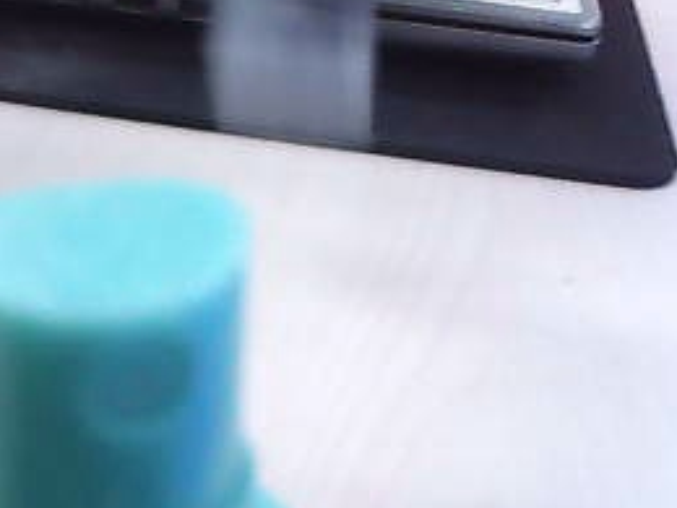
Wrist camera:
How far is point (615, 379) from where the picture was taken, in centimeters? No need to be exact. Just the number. 25
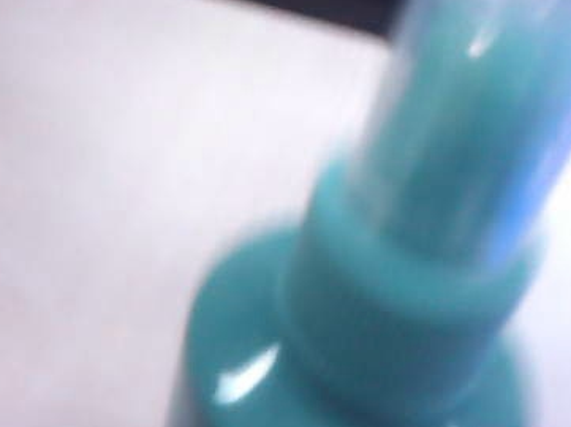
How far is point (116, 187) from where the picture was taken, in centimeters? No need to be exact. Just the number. 20
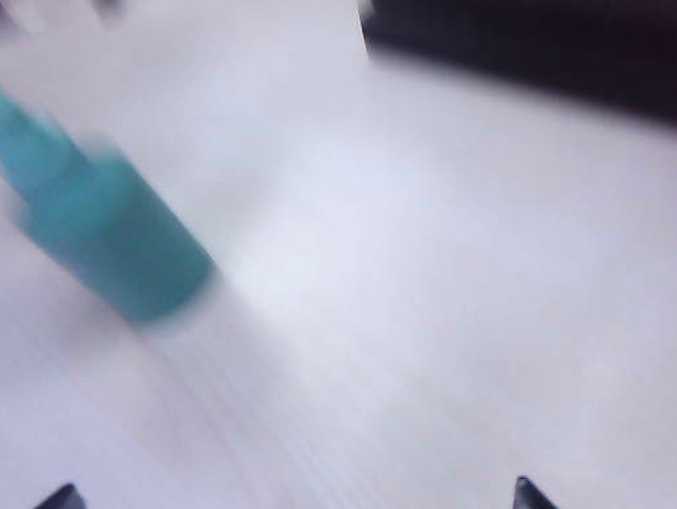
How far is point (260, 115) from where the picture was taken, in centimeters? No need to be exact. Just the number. 34
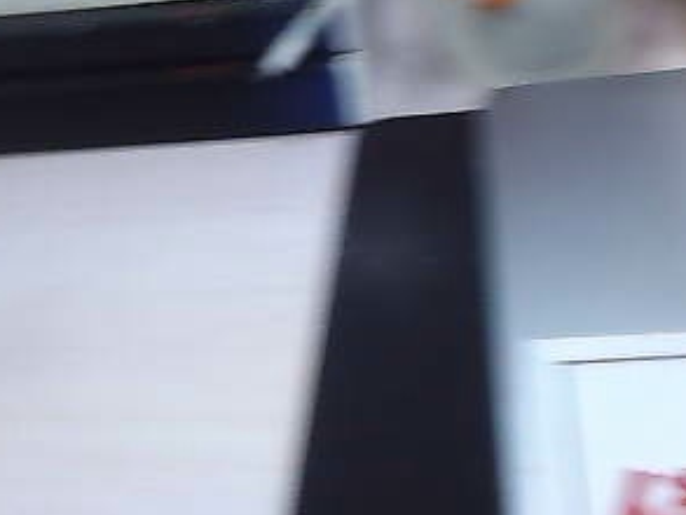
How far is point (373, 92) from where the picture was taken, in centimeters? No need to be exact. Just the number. 43
